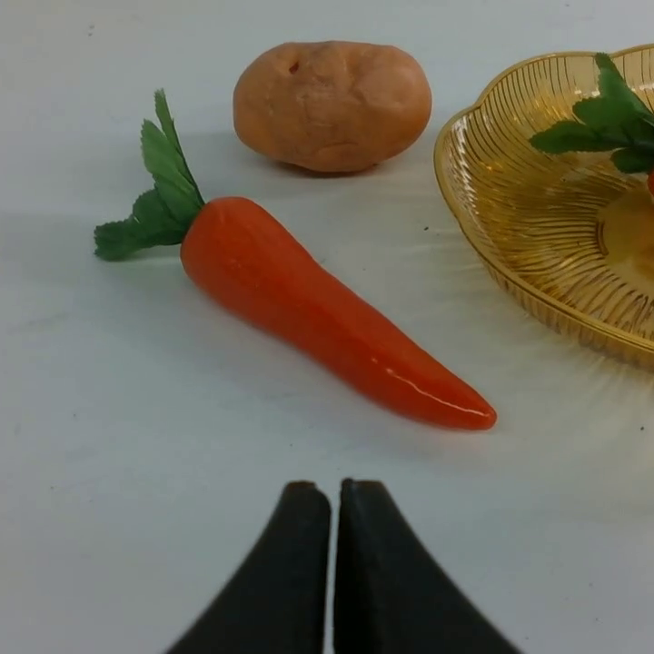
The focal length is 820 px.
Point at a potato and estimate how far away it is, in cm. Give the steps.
Location: (331, 96)
Opposite edges: (232, 106), (431, 106)
Size in pixels = 431 - 232 = 199 px
Real size ~ 9.2 cm
Distance = focal length * real size / size in pixels = 820 * 9.2 / 199 = 37.9 cm
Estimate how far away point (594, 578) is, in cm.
24.3
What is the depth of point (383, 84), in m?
0.365
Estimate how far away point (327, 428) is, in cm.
28.5
